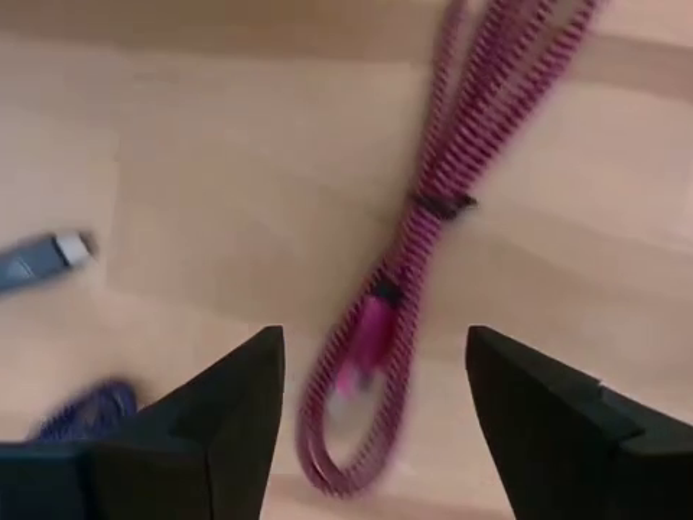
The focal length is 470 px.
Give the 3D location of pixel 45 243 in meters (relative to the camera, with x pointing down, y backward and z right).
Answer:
(-0.005, -0.133, -0.087)

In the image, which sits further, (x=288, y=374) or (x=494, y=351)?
(x=288, y=374)

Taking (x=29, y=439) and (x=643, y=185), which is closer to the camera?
(x=643, y=185)

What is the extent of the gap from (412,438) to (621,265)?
0.075m

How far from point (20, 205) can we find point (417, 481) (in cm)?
14.5

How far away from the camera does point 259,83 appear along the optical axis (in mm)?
129

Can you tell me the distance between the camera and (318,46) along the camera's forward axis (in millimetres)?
127

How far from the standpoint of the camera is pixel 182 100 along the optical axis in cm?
13.2

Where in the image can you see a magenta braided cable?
(416,237)

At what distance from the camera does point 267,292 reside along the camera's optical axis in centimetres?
13.6

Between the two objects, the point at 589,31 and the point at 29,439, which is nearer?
the point at 589,31

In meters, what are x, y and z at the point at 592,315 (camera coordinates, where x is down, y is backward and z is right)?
(0.015, -0.129, 0.067)

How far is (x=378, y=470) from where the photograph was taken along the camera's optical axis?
5.35 inches

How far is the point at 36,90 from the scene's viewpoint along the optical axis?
13.5 centimetres

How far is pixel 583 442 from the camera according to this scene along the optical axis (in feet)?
0.215

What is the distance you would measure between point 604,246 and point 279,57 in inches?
4.01

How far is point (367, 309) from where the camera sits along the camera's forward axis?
5.00 inches

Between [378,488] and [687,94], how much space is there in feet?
0.449
